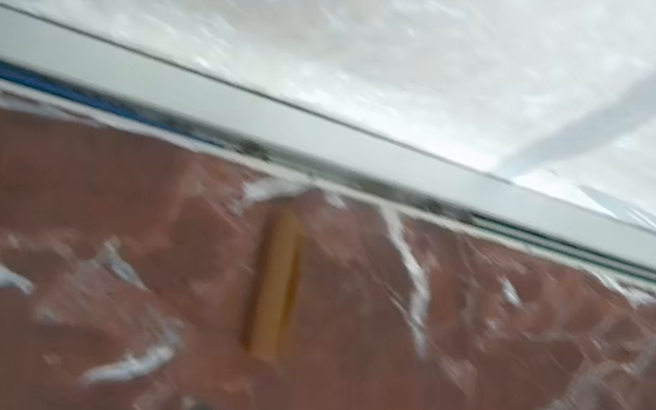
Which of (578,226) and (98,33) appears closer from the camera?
(98,33)

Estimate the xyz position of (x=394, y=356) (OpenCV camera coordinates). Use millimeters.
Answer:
(32, 63, 268)

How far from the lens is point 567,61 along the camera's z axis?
0.205 m

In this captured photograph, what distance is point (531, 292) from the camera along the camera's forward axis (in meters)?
0.294

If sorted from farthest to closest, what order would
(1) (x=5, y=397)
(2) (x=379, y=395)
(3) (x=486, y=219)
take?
(3) (x=486, y=219), (2) (x=379, y=395), (1) (x=5, y=397)

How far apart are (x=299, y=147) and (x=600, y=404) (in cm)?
19.7

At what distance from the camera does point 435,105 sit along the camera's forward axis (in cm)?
26.1

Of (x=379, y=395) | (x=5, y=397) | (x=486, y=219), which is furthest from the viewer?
(x=486, y=219)

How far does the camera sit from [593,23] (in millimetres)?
182

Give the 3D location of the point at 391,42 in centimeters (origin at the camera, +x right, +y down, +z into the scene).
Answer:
(2.6, -6.1, 22.0)

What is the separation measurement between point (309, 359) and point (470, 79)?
0.430 feet

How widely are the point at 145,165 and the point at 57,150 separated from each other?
33 mm

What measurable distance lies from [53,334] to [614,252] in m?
0.294

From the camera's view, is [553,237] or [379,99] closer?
[379,99]

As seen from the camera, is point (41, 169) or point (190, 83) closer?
point (41, 169)

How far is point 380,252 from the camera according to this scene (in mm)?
273

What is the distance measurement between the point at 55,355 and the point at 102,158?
0.233 ft

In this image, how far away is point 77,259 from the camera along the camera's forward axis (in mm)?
237

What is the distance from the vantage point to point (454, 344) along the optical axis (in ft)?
0.910

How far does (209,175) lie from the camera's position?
0.256m

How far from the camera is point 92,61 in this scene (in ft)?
0.865

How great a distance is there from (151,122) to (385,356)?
0.147 metres

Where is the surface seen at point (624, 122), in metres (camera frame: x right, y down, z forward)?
(0.131, -0.034, 0.239)
